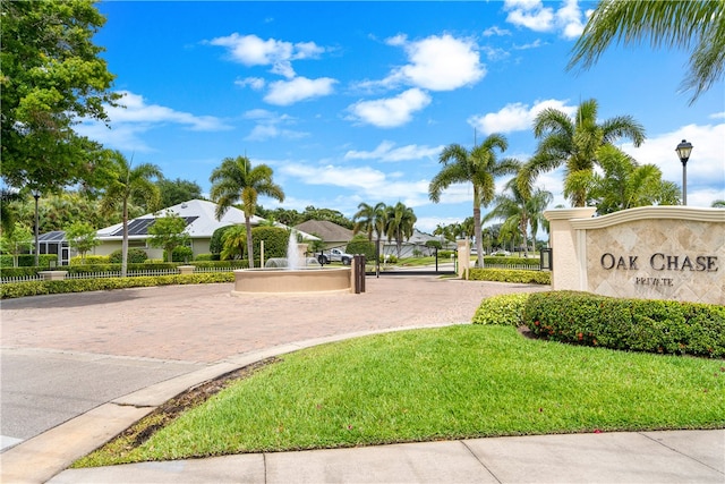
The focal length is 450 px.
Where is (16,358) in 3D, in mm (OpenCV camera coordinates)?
(-5617, 1894, 7332)

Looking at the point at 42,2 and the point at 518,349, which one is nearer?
the point at 518,349

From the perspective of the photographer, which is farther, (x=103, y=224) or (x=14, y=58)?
(x=103, y=224)

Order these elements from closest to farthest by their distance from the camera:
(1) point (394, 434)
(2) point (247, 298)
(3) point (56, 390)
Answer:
(1) point (394, 434) < (3) point (56, 390) < (2) point (247, 298)

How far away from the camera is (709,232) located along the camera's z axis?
23.6 feet

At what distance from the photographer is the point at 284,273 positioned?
671 inches

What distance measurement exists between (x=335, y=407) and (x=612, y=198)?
17.9m

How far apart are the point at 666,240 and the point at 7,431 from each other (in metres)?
9.31

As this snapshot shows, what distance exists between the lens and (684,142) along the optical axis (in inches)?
548

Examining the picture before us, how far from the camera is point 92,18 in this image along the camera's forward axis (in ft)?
55.8

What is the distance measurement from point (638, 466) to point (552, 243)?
20.7 ft

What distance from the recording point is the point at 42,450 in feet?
12.7

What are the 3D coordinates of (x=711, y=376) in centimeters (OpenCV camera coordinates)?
(400, 154, 517)

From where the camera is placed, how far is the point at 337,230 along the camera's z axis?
5675 centimetres

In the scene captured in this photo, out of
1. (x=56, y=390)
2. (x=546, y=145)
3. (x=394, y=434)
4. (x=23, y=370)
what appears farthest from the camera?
(x=546, y=145)

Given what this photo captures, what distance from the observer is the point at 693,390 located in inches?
189

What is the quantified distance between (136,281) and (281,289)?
980 cm

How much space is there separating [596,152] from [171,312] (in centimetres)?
1798

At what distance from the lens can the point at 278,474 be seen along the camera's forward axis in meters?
3.33

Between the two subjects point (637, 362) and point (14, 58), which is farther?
point (14, 58)

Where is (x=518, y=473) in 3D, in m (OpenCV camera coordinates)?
(1.14, 1.69, 3.30)

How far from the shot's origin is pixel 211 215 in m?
40.8

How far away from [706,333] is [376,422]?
193 inches
